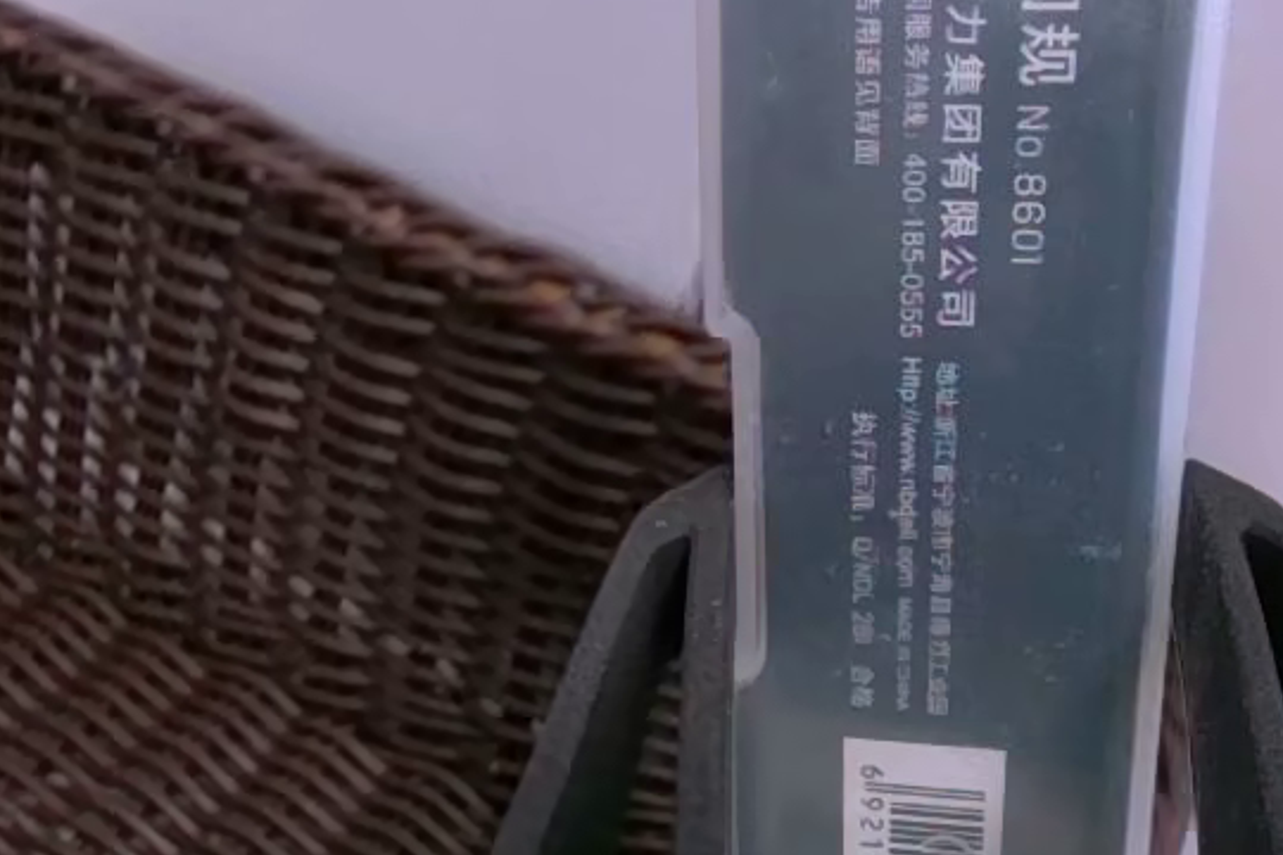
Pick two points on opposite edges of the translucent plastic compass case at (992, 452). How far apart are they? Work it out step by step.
Physical size: about 2.9 cm
Opposite edges: (738, 448), (1180, 455)
Size in the image = sqrt((1180 - 738)^2 + (455 - 448)^2) = 442 px
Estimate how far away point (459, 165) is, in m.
0.26
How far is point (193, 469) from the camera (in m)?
0.29
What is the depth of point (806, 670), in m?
0.11
